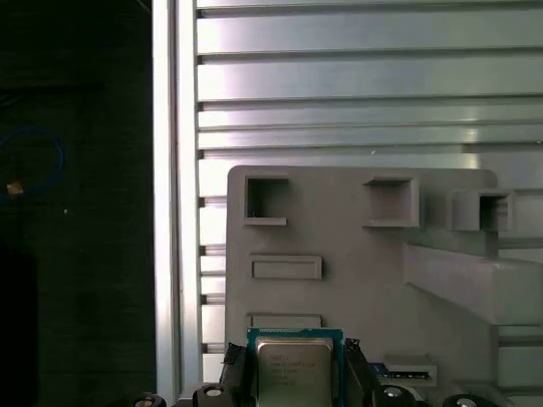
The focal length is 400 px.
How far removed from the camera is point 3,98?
1.140 m

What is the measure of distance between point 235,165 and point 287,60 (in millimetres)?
99

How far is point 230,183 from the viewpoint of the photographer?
32.4cm

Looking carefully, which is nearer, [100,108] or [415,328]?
[415,328]

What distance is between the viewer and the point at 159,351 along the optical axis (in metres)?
0.324

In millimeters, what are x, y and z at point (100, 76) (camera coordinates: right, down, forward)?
(-523, -389, 1213)

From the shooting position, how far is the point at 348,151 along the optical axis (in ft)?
1.078

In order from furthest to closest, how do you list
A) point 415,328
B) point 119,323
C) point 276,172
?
point 119,323, point 415,328, point 276,172

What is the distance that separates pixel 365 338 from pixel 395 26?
0.846ft

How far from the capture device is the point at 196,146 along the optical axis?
0.332 m

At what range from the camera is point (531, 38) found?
0.328 metres

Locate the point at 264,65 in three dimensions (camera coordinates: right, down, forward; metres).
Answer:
(-0.006, -0.115, 0.332)

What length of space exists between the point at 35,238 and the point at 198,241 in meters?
1.086

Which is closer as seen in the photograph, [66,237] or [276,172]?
[276,172]

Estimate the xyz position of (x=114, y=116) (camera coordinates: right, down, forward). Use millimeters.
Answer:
(-476, -264, 1206)

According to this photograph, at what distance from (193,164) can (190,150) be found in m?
0.012

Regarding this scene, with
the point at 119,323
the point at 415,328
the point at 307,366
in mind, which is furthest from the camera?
the point at 119,323

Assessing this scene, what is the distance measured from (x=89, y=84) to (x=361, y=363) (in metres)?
1.292

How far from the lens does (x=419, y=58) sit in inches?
12.98

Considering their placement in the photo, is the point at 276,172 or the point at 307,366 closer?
the point at 307,366

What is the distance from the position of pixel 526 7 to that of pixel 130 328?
3.864 ft

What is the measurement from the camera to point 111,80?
1212 mm

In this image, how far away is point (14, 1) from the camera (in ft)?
4.032
